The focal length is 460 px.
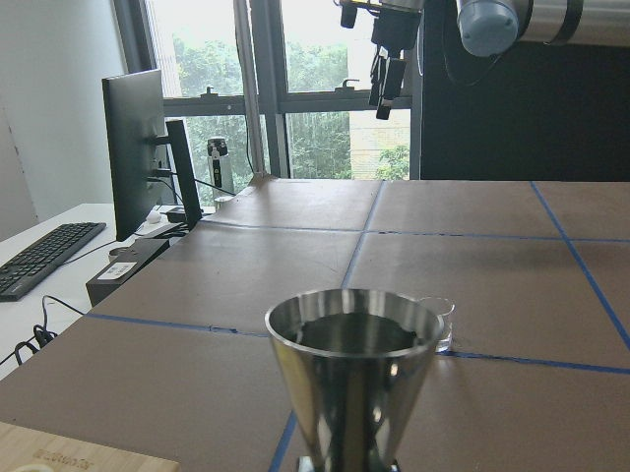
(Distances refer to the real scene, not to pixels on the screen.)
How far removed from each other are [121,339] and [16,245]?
849mm

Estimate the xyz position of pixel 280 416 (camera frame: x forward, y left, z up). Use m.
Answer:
(0.517, 0.040, -0.201)

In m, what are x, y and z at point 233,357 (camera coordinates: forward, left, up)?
(0.621, 0.111, -0.161)

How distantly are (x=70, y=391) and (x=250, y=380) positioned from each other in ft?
0.746

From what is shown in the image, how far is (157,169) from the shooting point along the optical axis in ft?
3.786

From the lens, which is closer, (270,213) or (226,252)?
(226,252)

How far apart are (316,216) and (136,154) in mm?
426

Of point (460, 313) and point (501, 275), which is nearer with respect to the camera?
point (460, 313)

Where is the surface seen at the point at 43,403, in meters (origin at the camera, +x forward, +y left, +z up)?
(0.557, 0.332, -0.202)

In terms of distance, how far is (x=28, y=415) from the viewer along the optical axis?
21.30 inches

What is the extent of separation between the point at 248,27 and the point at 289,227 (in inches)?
23.90

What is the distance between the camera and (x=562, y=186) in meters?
1.198

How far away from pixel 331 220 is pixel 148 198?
1.426ft

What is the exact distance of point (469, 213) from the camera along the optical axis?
3.466ft

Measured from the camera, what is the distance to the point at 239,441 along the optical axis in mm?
488

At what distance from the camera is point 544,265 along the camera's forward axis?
0.807m

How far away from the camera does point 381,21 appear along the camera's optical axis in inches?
28.04

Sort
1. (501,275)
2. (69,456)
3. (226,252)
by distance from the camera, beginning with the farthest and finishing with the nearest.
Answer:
(226,252) → (501,275) → (69,456)

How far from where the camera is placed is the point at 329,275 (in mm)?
818

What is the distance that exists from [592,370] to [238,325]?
1.550ft

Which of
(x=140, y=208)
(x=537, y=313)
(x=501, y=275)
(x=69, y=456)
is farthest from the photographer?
(x=140, y=208)

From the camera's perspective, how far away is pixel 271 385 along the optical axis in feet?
1.852

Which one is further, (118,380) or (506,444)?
(118,380)
